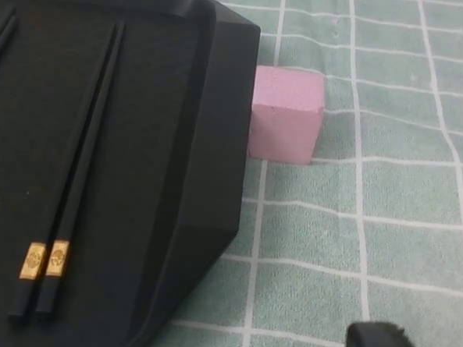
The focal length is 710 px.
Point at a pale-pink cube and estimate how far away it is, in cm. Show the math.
Pixel: (286, 115)
Edge pixels: (283, 162), (291, 68)
Size in the image = √((291 - 283)² + (162 - 68)²) = 94 px
Actual size ≈ 5.0 cm
Distance from the camera = focal length × actual size / size in the image = 710 × 5.0 / 94 = 37.8 cm
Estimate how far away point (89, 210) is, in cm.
33.6
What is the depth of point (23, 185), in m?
0.349
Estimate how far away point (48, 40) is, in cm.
45.2
